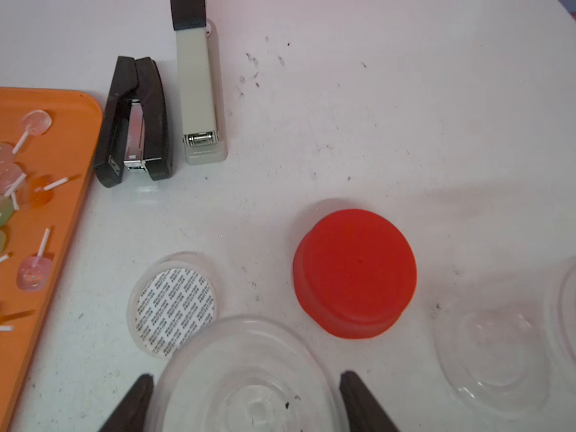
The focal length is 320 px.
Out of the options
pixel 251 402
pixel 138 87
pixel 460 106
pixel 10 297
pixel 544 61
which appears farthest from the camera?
pixel 544 61

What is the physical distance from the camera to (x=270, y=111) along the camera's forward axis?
0.891 ft

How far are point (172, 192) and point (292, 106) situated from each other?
121mm

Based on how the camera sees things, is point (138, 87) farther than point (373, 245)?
Yes

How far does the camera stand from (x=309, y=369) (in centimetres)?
8.4

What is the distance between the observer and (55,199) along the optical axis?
22.4cm

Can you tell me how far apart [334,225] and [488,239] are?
114mm

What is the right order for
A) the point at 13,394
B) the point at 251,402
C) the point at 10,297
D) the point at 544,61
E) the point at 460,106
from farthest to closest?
the point at 544,61, the point at 460,106, the point at 10,297, the point at 13,394, the point at 251,402

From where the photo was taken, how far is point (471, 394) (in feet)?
0.653

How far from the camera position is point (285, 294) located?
0.214 m

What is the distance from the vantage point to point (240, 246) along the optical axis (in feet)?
0.736

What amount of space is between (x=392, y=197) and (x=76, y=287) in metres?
0.229

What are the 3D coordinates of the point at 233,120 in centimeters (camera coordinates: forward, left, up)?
(26.6, 4.7, 7.5)

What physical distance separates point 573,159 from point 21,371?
400mm

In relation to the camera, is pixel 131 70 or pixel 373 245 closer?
pixel 373 245

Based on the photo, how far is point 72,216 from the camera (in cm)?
21.1

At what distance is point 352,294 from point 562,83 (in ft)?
0.874

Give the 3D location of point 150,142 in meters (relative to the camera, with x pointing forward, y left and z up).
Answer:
(0.222, 0.099, 0.049)

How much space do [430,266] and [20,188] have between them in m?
0.301

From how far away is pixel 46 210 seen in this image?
0.220 metres

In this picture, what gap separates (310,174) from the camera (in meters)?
0.250

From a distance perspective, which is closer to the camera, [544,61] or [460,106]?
[460,106]

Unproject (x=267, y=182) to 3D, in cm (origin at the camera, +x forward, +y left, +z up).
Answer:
(24.5, 1.7, 2.4)
